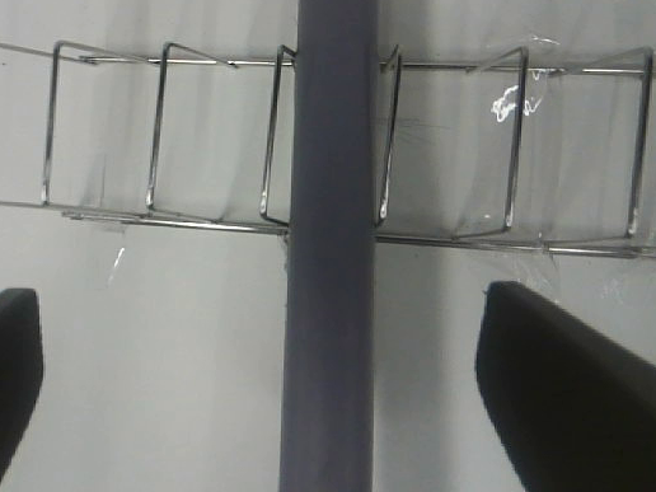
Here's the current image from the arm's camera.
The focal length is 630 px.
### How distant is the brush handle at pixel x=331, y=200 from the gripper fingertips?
110 mm

